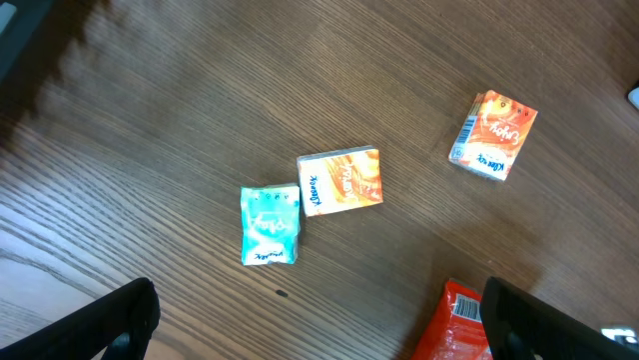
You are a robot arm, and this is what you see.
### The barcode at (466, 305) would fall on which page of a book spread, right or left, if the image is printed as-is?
Right.

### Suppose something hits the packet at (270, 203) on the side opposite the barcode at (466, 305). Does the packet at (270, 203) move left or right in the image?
Right.

